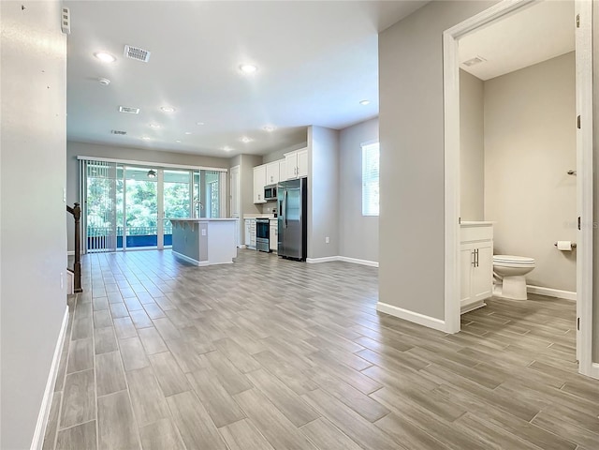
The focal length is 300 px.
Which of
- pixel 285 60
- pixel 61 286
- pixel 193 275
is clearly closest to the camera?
pixel 61 286

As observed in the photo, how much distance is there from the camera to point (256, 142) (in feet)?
25.4

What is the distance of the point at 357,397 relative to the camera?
158 cm

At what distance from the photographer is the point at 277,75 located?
157 inches

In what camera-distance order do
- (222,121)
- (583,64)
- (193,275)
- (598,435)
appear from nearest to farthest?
1. (598,435)
2. (583,64)
3. (193,275)
4. (222,121)

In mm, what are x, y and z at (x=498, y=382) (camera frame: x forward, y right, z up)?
(1737, 1145, -903)

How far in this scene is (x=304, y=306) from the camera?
3.21 m

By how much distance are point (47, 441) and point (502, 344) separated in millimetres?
2764

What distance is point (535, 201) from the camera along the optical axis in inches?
148

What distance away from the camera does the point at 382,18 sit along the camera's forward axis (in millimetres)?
2832

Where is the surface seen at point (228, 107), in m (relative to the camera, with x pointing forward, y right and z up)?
(5.17, -1.21, 2.01)

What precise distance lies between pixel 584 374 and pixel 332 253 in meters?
4.84

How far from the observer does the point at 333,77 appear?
405 centimetres

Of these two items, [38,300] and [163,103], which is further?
[163,103]

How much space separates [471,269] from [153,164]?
8.32m

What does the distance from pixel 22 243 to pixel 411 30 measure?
10.5 feet

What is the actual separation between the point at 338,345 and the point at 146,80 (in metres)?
4.16

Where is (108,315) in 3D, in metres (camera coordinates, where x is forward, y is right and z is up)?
(2.91, -1.85, -0.87)

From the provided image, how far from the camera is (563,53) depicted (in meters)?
3.49

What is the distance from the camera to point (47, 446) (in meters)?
1.24

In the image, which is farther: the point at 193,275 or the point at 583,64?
the point at 193,275

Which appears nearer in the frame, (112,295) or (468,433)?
(468,433)

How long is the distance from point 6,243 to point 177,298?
2.76 metres
